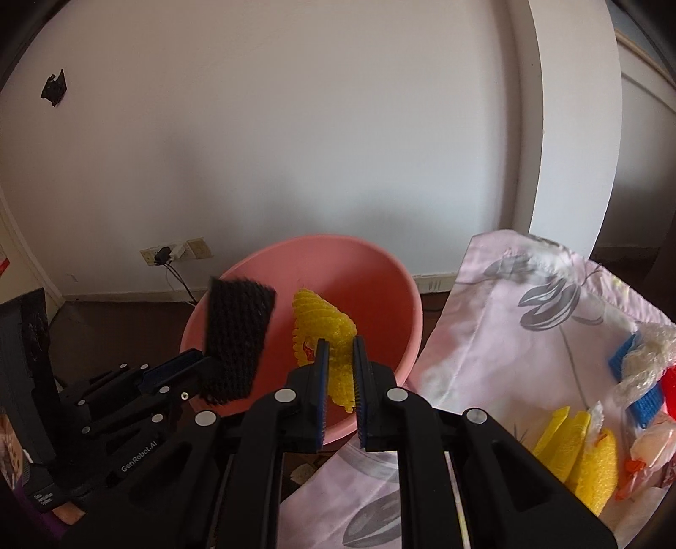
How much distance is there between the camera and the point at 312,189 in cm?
65.9

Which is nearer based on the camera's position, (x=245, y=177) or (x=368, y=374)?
(x=368, y=374)

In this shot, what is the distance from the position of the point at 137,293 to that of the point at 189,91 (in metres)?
1.178

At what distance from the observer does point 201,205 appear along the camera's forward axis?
2.391 feet

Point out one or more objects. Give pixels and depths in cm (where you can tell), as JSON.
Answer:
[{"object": "black foam net", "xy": [237, 338]}, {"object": "yellow foam net", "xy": [321, 325]}, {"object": "pink basin", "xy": [372, 296], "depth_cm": 27.4}, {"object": "pink floral cloth", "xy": [507, 317], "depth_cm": 19.7}]

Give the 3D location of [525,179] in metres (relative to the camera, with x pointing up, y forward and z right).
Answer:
(0.239, 0.478, 0.447)

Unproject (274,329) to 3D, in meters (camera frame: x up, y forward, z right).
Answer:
(-0.068, 0.337, -0.087)

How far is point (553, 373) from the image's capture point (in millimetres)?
150

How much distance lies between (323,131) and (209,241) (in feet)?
1.809

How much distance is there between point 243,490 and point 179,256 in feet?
3.294

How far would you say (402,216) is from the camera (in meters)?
0.677

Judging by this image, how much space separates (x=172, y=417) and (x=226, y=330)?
82 mm

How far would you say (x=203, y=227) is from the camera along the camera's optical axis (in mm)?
792

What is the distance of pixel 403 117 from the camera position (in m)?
0.491

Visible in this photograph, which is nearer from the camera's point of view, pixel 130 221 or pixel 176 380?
pixel 176 380

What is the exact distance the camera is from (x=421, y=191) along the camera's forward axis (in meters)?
0.614

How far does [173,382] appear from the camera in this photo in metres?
0.128

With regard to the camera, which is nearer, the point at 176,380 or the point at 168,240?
the point at 176,380
